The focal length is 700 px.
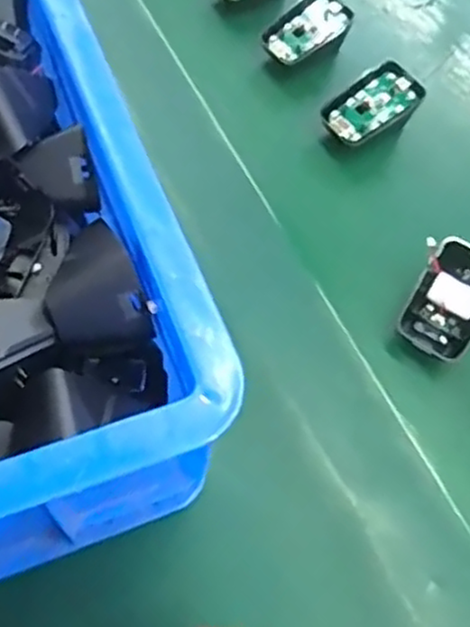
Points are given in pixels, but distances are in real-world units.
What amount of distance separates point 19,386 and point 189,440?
8.7cm

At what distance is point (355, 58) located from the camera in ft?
1.809

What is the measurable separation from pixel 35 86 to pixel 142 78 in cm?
19.0

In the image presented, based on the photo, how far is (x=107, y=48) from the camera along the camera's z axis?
522mm

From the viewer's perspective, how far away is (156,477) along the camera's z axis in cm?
36.3

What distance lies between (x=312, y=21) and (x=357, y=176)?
0.128m

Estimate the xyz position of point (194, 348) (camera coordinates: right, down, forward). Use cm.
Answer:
(-1.6, 1.3, 27.1)

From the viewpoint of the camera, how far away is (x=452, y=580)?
14.65 inches

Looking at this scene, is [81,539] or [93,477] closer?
[93,477]

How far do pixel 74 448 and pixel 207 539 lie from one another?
189mm

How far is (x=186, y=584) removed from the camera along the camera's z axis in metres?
0.407

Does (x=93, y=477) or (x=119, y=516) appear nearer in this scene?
(x=93, y=477)

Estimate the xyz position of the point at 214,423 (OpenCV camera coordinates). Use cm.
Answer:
(-0.8, 3.9, 25.9)

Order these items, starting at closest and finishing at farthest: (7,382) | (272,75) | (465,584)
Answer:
(7,382) → (465,584) → (272,75)

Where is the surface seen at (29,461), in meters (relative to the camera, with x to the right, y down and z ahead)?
(-0.071, 0.051, 0.246)

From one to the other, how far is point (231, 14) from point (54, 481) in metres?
0.448

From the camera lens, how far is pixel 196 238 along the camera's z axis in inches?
19.41

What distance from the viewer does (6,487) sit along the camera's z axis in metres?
0.242

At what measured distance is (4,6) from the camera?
38.8 cm

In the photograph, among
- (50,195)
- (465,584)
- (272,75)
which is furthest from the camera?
(272,75)

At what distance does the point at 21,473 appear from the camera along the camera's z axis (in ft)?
0.801

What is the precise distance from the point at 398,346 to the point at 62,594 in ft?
0.812
